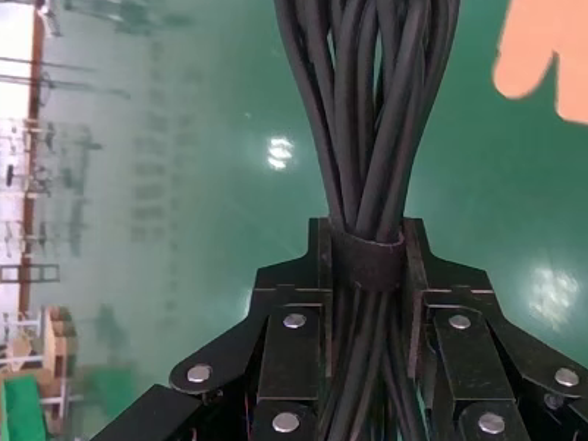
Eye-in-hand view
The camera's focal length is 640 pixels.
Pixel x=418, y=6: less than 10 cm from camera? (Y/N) N
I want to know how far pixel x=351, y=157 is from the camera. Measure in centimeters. Looks like 14.6 cm.
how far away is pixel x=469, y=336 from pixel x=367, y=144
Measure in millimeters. It comes to 51 mm.
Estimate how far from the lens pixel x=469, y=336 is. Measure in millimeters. 116 mm or so.
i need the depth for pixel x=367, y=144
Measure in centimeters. Its depth is about 14.6 cm.
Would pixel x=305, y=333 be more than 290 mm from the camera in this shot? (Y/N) N
